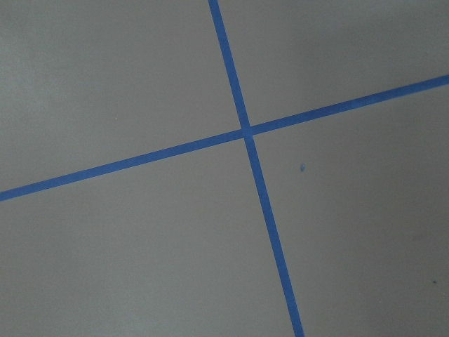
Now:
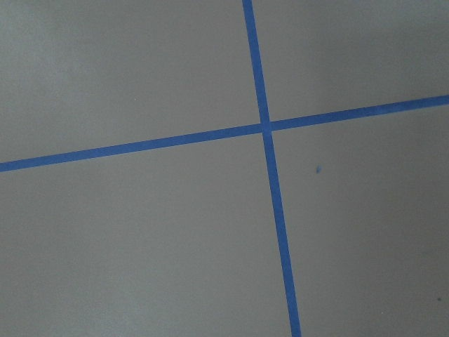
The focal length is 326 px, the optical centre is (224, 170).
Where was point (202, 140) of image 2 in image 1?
[186, 151]
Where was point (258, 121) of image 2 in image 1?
[238, 127]
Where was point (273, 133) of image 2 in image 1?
[254, 137]
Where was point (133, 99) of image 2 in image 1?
[114, 118]
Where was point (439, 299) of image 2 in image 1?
[434, 282]
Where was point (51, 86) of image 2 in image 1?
[33, 113]
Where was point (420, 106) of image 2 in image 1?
[395, 95]
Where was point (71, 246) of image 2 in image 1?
[69, 268]
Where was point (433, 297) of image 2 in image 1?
[428, 281]
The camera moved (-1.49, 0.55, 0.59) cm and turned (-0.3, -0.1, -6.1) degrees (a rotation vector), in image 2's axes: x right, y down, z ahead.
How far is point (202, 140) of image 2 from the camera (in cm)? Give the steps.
Match in image 1: (186, 151)
Lens distortion: small
Corrected for the turn = (186, 151) rotated by (0.3, 0.1, 6.1) degrees = (189, 145)
Parallax in x = 189 − 202 = -13 px
Pixels from centre = 189 − 224 = -35 px
Depth = (focal length × move right − pixels from centre × move ahead) / parallax = (326 × (-1.49) − (-35) × 0.59) / (-13) = (-485.74 − (-20.65)) / (-13) = -465.09 / (-13) = 35.8 cm
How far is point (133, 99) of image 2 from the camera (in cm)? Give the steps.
Match in image 1: (114, 118)
Lens distortion: small
Corrected for the turn = (114, 118) rotated by (0.3, 0.1, 6.1) degrees = (121, 105)
Parallax in x = 121 − 133 = -12 px
Pixels from centre = 121 − 224 = -103 px
Depth = (focal length × move right − pixels from centre × move ahead) / parallax = (326 × (-1.49) − (-103) × 0.59) / (-12) = (-485.74 − (-60.77)) / (-12) = -424.97 / (-12) = 35.4 cm
